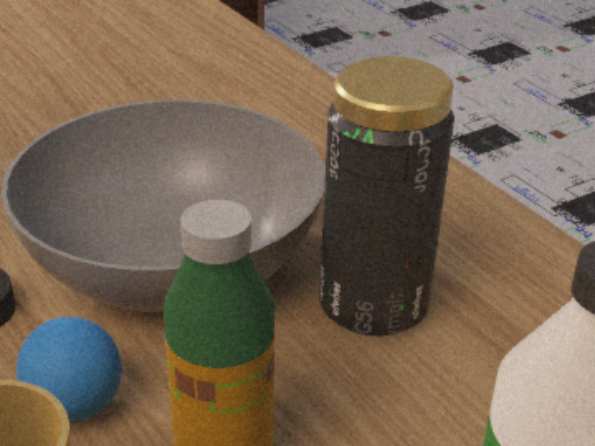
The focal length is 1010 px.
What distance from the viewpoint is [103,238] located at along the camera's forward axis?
2.223 feet

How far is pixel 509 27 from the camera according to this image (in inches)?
99.36

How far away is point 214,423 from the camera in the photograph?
0.47 meters

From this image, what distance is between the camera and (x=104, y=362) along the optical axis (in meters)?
0.52

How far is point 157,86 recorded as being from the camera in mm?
879

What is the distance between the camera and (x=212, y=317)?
1.426 ft

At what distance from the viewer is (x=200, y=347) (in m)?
0.44

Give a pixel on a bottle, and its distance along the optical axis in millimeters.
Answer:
(220, 357), 442 millimeters
